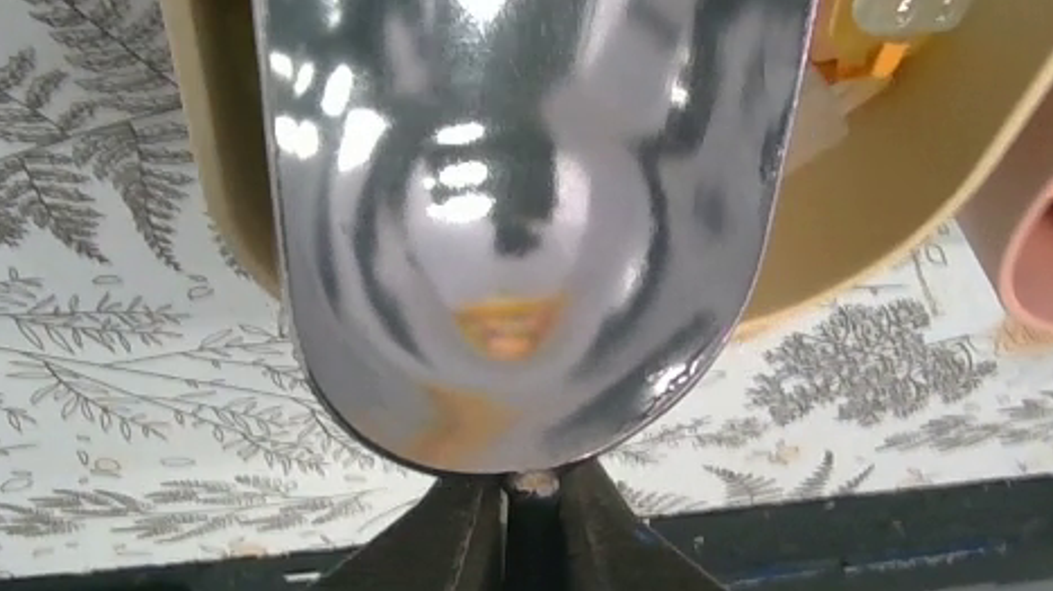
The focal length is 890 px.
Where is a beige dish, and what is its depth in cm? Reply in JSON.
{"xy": [923, 140], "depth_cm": 12.9}
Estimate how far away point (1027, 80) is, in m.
0.116
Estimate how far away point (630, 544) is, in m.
0.096
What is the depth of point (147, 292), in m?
0.173
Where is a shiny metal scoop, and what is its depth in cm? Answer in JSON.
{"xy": [531, 14], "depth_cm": 8.3}
